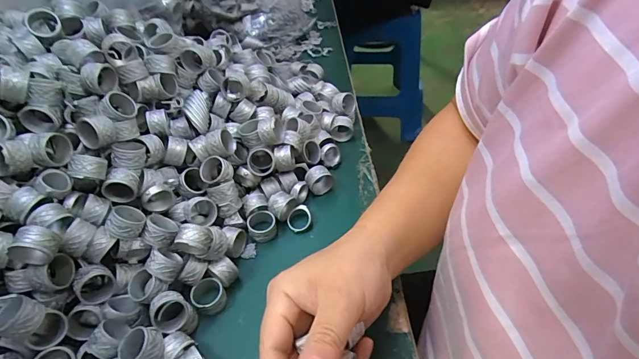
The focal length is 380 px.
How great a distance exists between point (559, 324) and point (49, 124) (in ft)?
1.327

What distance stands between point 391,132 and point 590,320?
1234 millimetres

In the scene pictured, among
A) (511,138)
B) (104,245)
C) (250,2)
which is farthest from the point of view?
(250,2)

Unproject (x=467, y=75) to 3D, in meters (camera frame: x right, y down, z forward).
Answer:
(0.118, -0.083, 0.304)

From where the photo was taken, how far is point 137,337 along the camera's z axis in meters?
0.283

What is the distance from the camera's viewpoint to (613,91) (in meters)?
0.161

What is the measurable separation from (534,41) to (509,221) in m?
0.100

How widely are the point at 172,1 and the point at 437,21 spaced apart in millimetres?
1639

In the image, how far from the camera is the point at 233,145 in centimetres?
37.9

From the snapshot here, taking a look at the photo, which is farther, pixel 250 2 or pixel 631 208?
pixel 250 2

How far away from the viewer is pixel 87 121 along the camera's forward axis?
0.320 metres

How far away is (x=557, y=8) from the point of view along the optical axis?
0.656ft

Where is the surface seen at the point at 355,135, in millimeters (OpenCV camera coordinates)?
(44, -54, 467)

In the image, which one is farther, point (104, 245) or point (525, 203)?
point (104, 245)

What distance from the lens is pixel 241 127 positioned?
0.395 meters

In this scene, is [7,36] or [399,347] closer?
[399,347]

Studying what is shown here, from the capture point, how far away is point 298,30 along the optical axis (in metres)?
0.615

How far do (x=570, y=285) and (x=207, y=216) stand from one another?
0.980 feet

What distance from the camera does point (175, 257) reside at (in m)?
0.336

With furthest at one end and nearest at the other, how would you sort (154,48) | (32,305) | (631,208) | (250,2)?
(250,2) > (154,48) > (32,305) > (631,208)

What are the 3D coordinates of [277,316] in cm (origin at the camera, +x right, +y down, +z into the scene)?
(-2.6, 8.5, 23.5)

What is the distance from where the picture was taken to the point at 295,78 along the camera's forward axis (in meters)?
0.521

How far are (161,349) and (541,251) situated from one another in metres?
0.263
